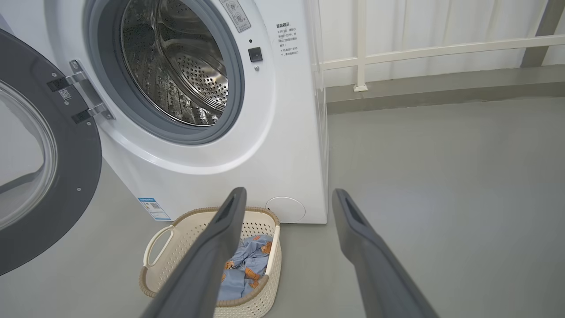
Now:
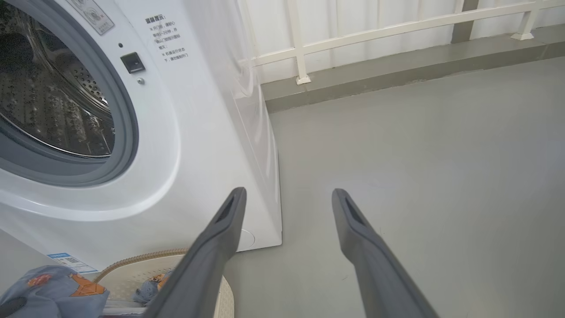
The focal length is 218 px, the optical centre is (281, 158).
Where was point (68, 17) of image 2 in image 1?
[220, 18]
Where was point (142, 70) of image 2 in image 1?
[260, 60]
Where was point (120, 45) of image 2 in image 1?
[250, 40]
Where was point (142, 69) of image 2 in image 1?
[260, 59]
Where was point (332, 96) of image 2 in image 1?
[387, 105]
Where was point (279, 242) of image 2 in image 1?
[325, 221]
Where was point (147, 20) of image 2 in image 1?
[277, 25]
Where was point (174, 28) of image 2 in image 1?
[294, 32]
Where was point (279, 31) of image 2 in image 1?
[344, 41]
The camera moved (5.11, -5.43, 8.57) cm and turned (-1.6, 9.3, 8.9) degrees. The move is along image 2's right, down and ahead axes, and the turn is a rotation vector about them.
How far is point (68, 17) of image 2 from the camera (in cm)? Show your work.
Same point in image 1: (220, 18)
Lens distortion: too large to triangulate
Depth by eye: about 22.4 cm
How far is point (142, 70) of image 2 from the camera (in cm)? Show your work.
Same point in image 1: (260, 60)
Lens distortion: small
Without the rotation = (260, 60) rotated by (1.6, -9.3, -8.9) degrees = (207, 56)
Disparity in x = 207 - 142 = 65 px
Pixels from centre = 207 - 281 = -74 px
Depth = (focal length * move right - pixels from centre * move ahead) / disparity = (218 * 5.11 - (-74) * 8.57) / 65 = (1113.98 - (-634.18)) / 65 = 1748.16 / 65 = 26.9 cm
